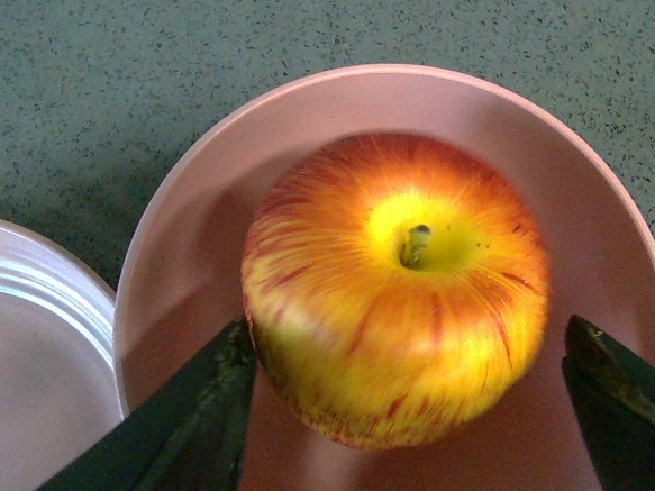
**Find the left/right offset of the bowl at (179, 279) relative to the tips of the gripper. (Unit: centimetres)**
Relative to the jaws, the side-to-side position of the bowl at (179, 279) is 5.6 centimetres left.

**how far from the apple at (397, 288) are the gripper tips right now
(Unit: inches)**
The gap from the gripper tips to the apple at (397, 288) is around 0.7 inches.

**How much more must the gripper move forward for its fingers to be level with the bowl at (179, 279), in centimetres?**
The approach-axis offset between the TCP and the bowl at (179, 279) is 1.7 centimetres.

